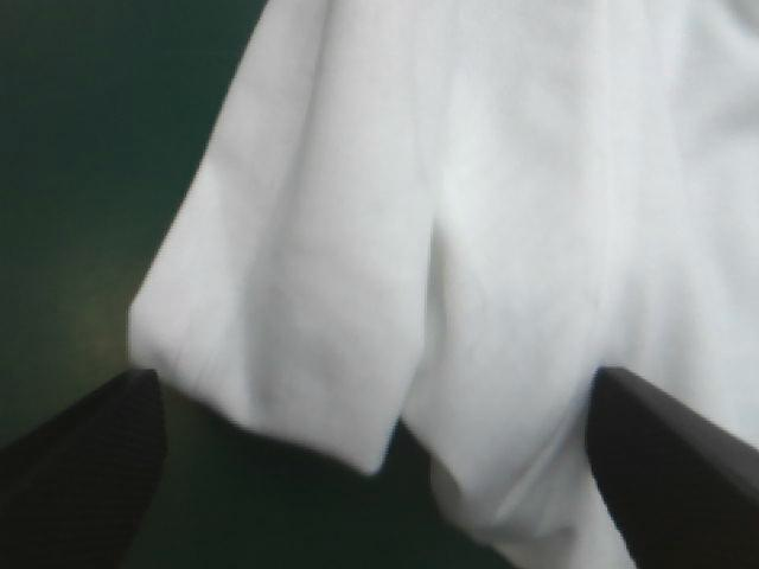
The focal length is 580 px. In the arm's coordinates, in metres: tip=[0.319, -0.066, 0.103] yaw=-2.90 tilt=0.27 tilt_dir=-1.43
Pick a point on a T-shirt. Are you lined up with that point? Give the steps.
T-shirt: pixel (569, 178)
Going straight down, the gripper lands at: (382, 409)
Error right in the picture ≈ 0.042 m
Error up in the picture ≈ 0.046 m
Picture right, in the arm's axes = (cos(yaw), sin(yaw)) = (cos(-2.90), sin(-2.90)) = (-0.971, -0.239)
Picture up, in the arm's axes = (-sin(yaw), cos(yaw)) = (0.239, -0.971)
Move = error right × picture right + error up × picture up = 0.042 × (-0.971, -0.239) + 0.046 × (0.239, -0.971) = (-0.030, -0.055) m
New position = tip + move = (0.319, -0.066) + (-0.030, -0.055) = (0.289, -0.121) m
Length of the move = √((-0.030)² + (-0.055)²) = 0.063 m
Lined up (within 0.02 m)? 0.063 ≥ 0.02, so no
